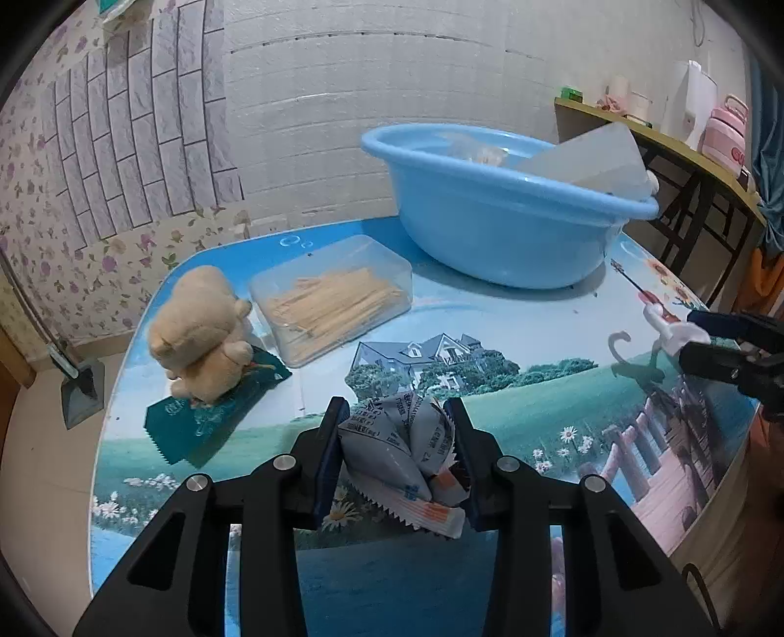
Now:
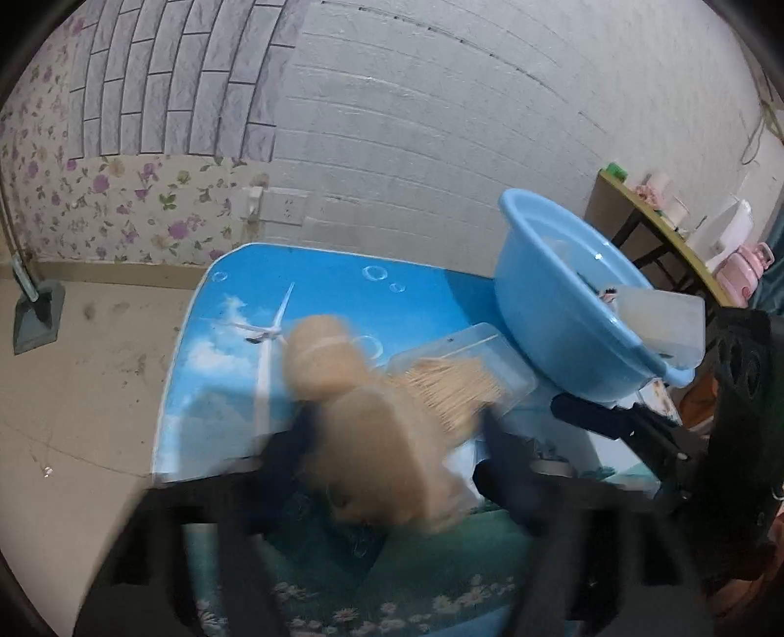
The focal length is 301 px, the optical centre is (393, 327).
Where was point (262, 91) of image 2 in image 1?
[214, 143]
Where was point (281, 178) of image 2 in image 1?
[258, 210]
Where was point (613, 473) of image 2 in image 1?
[593, 366]
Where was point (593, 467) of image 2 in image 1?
[552, 361]
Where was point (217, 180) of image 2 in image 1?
[205, 229]
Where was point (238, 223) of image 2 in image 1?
hidden
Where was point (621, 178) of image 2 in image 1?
[577, 98]
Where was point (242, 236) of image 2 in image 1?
hidden
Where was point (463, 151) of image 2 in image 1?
hidden
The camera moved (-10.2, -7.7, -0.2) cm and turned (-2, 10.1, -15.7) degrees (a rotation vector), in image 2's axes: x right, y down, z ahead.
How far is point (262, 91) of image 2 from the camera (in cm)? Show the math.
In image 1: (214, 143)
Lens distortion: too large to triangulate
Depth by eye: about 43.8 cm
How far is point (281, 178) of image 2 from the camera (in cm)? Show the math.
In image 1: (258, 210)
Lens distortion: too large to triangulate
Depth by eye: about 61.3 cm
